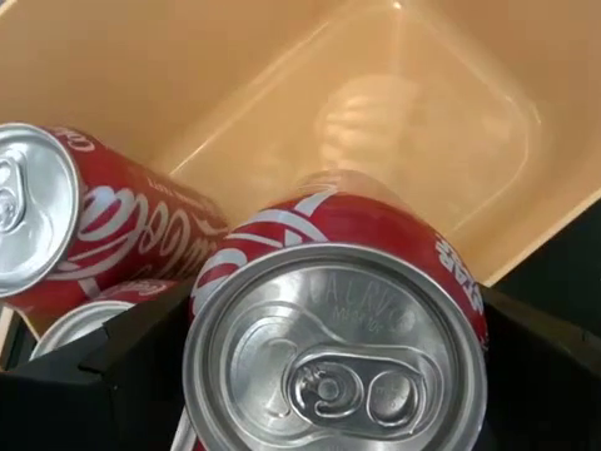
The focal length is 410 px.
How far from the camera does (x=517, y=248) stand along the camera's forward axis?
15.2 centimetres

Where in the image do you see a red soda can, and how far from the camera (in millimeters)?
(332,365), 72 millimeters

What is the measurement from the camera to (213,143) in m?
0.24

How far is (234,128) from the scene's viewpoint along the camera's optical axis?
9.52 inches

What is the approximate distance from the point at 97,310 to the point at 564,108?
8.70 inches

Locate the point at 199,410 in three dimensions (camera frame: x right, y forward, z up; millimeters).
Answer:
(-19, 75, -35)

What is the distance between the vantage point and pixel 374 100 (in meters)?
0.23

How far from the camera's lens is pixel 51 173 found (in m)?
0.12

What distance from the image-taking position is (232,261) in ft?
0.26

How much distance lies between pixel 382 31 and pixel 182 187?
0.15 metres

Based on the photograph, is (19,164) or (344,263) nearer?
(344,263)

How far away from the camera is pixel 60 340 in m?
0.11

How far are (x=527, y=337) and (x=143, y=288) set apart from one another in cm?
10.4

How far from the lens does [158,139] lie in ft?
0.75

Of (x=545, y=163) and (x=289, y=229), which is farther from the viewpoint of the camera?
(x=545, y=163)

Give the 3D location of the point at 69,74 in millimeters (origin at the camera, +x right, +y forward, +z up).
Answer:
(-96, 165, 63)

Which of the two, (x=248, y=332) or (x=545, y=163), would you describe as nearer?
(x=248, y=332)

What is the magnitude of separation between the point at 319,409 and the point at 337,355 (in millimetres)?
10
